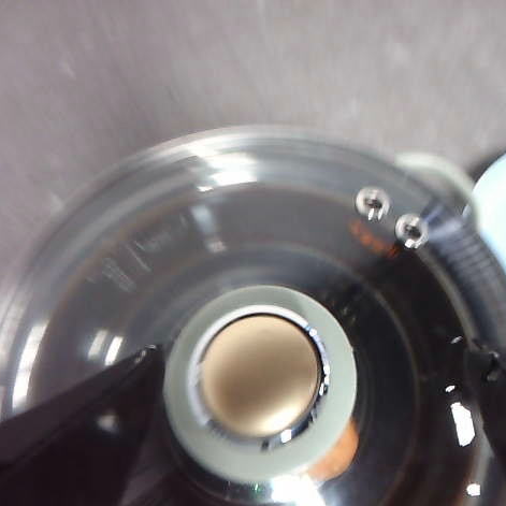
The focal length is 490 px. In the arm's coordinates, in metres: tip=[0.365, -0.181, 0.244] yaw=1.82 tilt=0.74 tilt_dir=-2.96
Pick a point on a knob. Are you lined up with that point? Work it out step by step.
Knob: pixel (260, 376)
Spot straight below the gripper: (310, 374)
Gap right in the picture ≈ -0.017 m
Gap up in the picture ≈ -0.001 m
Picture right, in the arm's axes = (cos(yaw), sin(yaw)) = (cos(1.82), sin(1.82)) = (-0.247, 0.969)
Picture up, in the arm's axes = (-sin(yaw), cos(yaw)) = (-0.969, -0.247)
Move = gap right * picture right + gap up * picture up = -0.017 * (-0.247, 0.969) + (-0.001) * (-0.969, -0.247) = (0.005, -0.016) m
Target = tip + move = (0.365, -0.181) + (0.005, -0.016) = (0.370, -0.197) m
Distance to move = sqrt(0.005^2 + (-0.016)^2) = 0.017 m
Lined up (within 0.02 m)? 0.017 < 0.02, so yes
